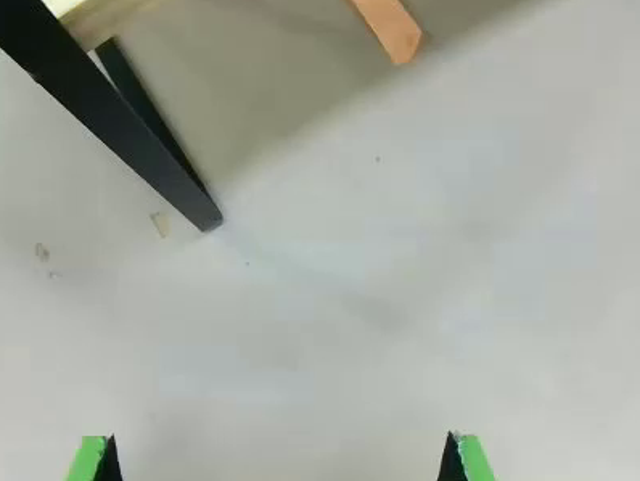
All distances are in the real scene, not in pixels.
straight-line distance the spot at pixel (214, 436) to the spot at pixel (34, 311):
10 centimetres
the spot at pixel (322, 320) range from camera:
24 centimetres
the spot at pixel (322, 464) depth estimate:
23 centimetres
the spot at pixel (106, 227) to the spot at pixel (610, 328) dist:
23 centimetres
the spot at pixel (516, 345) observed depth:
23 centimetres
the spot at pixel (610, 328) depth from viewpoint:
23 centimetres
